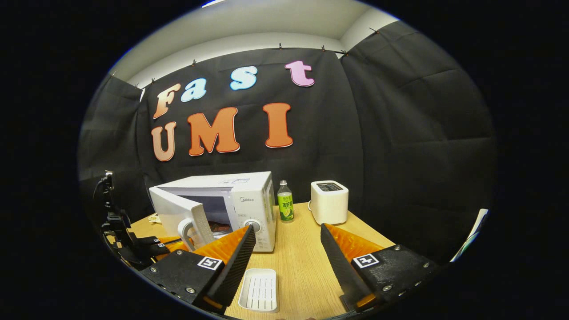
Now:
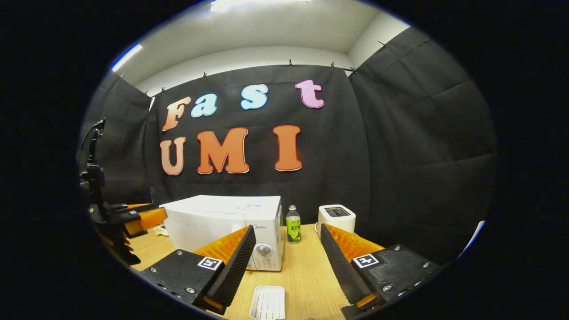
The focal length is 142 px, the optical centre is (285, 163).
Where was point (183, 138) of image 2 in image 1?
[173, 123]
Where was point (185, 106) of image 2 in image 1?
[175, 92]
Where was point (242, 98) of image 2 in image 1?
[232, 80]
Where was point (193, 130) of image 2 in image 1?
[183, 114]
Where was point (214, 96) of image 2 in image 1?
[203, 80]
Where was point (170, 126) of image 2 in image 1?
[161, 113]
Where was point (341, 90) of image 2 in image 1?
[332, 70]
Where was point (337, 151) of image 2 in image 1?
[328, 128]
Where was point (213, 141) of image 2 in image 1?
[203, 122]
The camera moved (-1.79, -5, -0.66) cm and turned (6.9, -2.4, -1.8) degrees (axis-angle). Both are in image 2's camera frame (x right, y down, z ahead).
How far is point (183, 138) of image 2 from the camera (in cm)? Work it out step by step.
Same point in image 1: (173, 123)
Lens distortion: too large to triangulate
Estimated depth ≈ 76.3 cm
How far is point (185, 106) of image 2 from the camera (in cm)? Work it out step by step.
Same point in image 1: (175, 92)
Lens distortion: too large to triangulate
Estimated depth ≈ 78.9 cm
